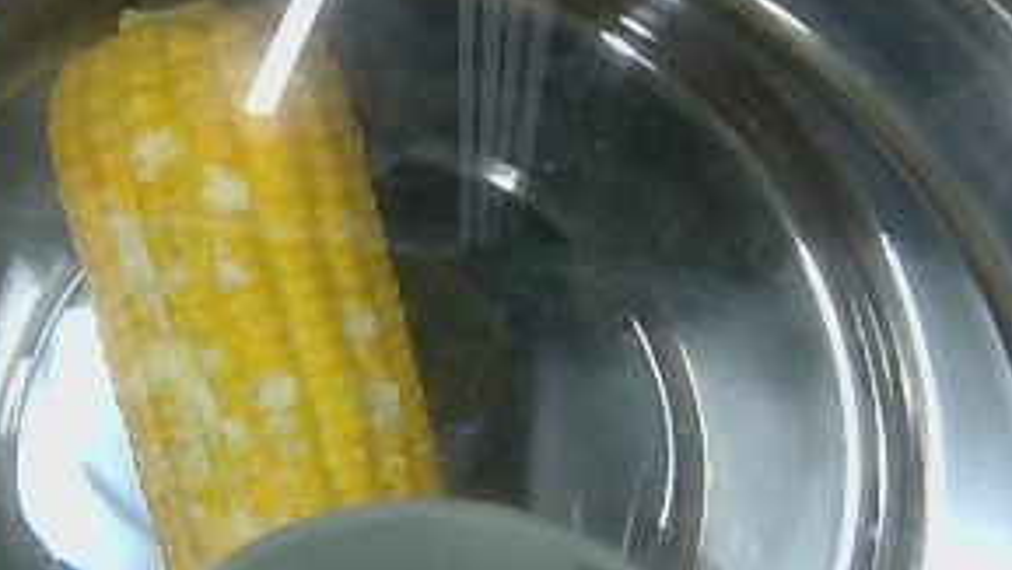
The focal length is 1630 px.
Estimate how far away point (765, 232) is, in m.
0.264
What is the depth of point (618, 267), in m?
0.282
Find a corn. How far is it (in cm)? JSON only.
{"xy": [222, 222], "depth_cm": 25.0}
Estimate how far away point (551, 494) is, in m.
0.297
